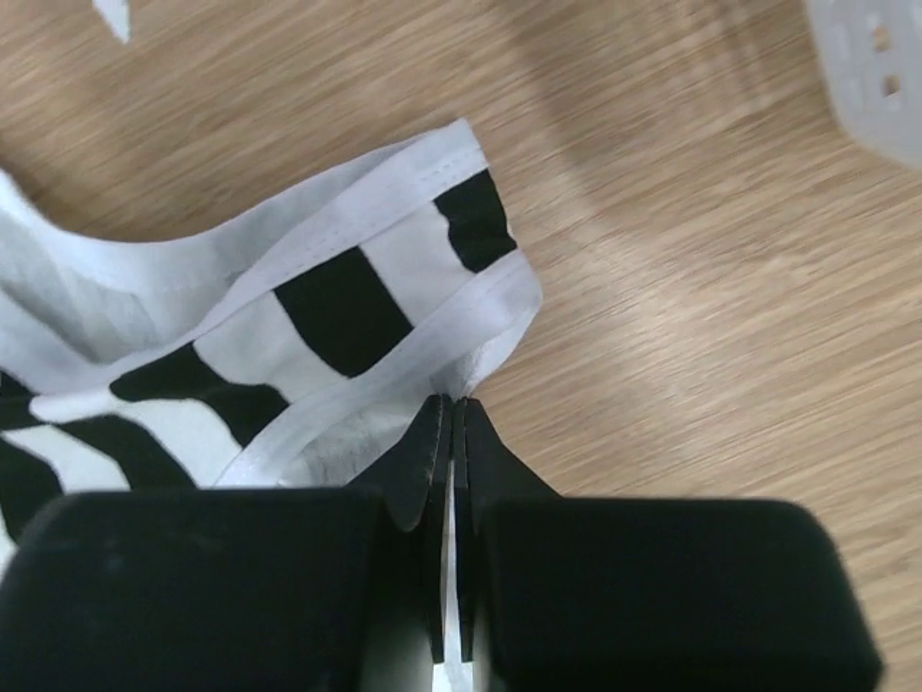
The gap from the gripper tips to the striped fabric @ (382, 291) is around 3.7 centimeters.
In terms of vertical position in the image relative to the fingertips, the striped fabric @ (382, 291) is further up.
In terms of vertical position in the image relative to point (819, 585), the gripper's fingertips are further up.
